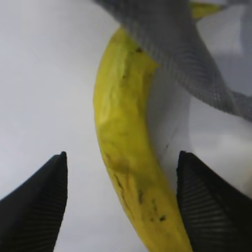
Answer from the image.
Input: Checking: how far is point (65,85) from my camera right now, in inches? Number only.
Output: 7.1
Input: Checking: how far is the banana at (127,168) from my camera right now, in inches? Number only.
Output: 5.7
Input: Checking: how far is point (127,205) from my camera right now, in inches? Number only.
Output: 6.0
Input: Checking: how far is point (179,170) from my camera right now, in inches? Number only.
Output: 4.5
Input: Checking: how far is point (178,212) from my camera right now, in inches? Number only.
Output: 6.0
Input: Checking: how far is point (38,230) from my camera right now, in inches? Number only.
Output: 3.3
